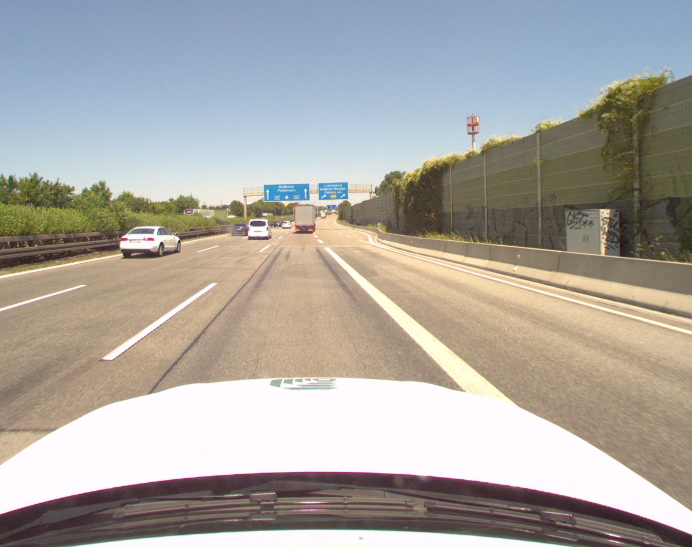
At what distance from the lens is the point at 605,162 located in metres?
11.0

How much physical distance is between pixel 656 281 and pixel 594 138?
5.66 metres

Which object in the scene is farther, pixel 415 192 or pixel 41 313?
pixel 415 192

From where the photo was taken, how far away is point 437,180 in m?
24.2

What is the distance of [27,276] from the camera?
12096 mm

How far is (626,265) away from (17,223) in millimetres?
17963

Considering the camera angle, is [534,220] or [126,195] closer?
[534,220]

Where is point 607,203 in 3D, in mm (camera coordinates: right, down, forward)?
(6917, -1935, 11804)

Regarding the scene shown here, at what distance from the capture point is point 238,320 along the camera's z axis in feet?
21.6

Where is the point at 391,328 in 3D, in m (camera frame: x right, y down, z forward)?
(0.61, 0.77, 6.21)

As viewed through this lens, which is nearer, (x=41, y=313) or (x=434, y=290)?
(x=41, y=313)

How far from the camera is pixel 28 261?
14.6 m

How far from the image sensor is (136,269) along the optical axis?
13.9 meters

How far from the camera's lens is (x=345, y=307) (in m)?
7.69

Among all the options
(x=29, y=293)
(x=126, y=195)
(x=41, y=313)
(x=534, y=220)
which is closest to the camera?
(x=41, y=313)

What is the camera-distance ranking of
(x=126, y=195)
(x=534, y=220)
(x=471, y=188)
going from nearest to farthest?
(x=534, y=220) → (x=471, y=188) → (x=126, y=195)

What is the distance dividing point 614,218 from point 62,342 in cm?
1234

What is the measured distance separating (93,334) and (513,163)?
1543 cm

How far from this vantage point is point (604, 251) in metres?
11.3

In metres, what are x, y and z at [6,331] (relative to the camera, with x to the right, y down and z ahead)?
(-5.15, 0.87, 5.79)

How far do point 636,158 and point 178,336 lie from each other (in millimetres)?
11279

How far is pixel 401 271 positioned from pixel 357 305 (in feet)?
19.0

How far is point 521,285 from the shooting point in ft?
34.7
